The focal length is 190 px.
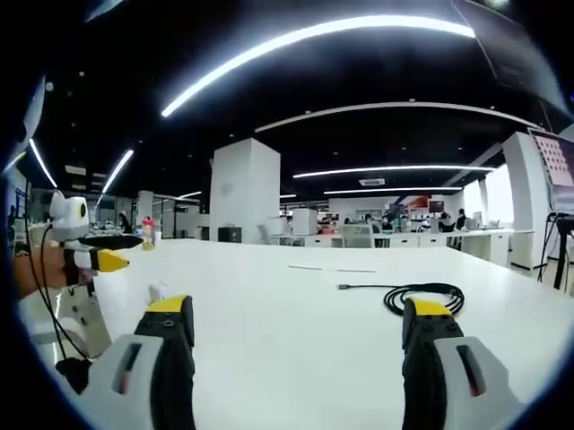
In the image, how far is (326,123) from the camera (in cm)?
321.5

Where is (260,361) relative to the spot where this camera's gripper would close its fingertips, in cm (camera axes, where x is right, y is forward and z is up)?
(-5.0, 2.5, -9.4)

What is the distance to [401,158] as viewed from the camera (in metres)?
4.24

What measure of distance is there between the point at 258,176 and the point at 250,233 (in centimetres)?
114.2

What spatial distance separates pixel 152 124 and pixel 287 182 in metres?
4.09

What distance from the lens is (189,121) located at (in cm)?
271.6

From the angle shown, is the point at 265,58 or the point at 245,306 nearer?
the point at 245,306

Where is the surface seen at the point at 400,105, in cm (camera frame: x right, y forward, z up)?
(157.1, 219.7, 173.9)

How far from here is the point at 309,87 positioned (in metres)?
2.22

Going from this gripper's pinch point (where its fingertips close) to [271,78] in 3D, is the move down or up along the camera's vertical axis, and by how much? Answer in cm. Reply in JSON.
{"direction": "up", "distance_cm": 196.0}

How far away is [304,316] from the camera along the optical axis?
0.873 feet

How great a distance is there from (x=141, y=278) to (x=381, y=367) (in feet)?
1.80

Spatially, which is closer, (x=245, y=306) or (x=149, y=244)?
(x=245, y=306)

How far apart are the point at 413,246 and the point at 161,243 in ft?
9.13

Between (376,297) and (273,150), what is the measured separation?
13.970ft

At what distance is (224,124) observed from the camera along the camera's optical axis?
3.00 m

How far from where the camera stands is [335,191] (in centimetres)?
567.1

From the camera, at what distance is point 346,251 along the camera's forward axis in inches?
39.84

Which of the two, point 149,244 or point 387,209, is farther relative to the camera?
point 387,209

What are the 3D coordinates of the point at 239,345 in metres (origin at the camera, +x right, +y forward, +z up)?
(-0.068, 0.179, -0.150)

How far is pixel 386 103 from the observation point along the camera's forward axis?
2.28 meters

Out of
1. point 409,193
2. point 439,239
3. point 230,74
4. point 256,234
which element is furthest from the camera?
point 409,193

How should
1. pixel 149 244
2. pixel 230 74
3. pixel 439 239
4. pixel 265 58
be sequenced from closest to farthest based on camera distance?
pixel 149 244, pixel 265 58, pixel 230 74, pixel 439 239

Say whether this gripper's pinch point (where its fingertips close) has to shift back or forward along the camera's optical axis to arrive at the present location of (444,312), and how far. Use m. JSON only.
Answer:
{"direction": "back", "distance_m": 0.057}

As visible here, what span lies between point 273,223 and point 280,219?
121mm

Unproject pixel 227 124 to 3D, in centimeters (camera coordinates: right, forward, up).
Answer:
(-131.0, 303.1, 174.3)

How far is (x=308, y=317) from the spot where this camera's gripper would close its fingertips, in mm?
168
